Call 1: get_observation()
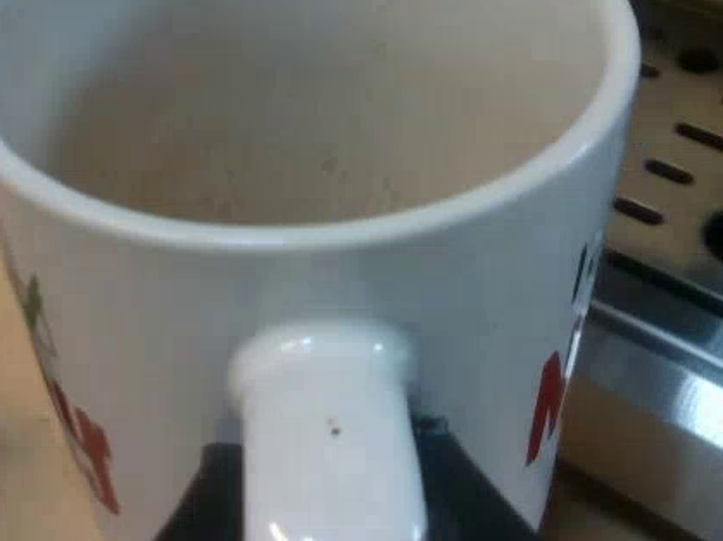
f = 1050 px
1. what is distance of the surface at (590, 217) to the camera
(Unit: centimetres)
Its depth is about 12.4 cm.
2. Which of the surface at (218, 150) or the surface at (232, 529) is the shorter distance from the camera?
Should be the surface at (232, 529).
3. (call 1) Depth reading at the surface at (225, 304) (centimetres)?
Maybe 10.6 cm.
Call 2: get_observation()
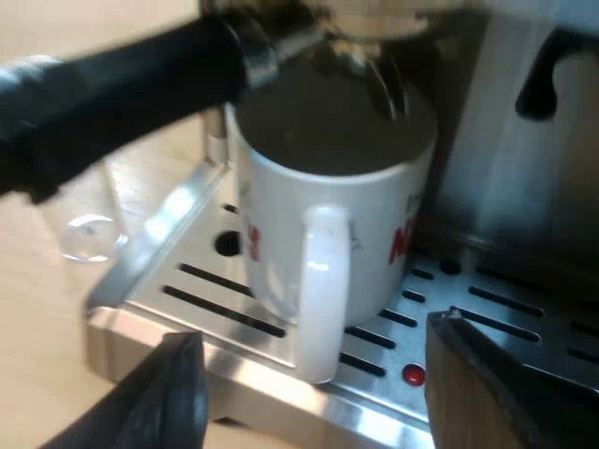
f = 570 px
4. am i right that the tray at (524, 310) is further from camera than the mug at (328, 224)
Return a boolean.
true
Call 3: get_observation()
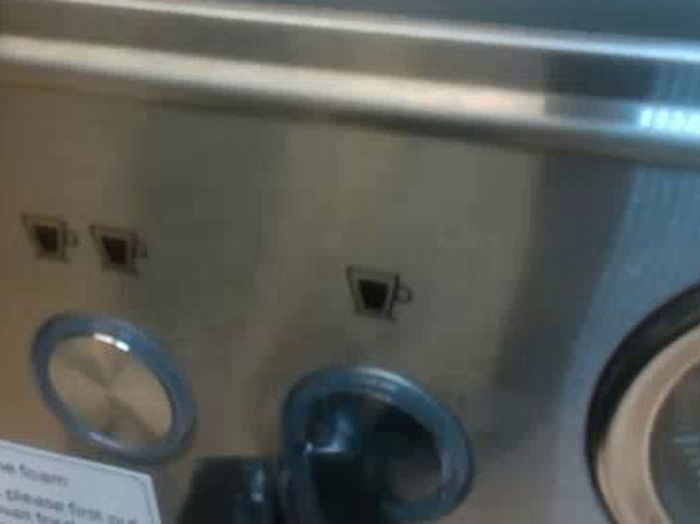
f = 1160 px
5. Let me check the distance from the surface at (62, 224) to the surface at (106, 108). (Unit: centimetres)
Just about 1.6 cm.
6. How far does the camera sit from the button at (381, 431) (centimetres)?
I'd say 12.3 cm.
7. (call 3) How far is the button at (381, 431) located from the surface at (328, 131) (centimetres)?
It comes to 3.5 cm.
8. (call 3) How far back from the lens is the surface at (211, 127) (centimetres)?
The camera is 10.6 cm from the surface at (211, 127).
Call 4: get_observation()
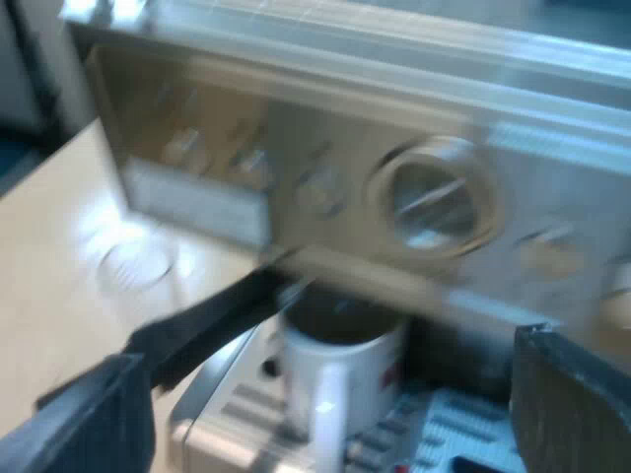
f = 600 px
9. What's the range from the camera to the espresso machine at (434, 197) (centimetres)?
Around 20.9 cm.
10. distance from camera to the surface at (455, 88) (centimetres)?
18.6 cm or so.
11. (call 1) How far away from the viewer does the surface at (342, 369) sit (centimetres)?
Close to 10.4 cm.
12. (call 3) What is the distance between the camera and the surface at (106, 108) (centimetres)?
Roughly 10.8 cm from the viewpoint.
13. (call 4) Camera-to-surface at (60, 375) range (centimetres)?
It's 50.0 cm away.
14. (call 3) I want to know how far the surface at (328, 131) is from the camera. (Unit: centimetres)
Estimated at 10.4 cm.
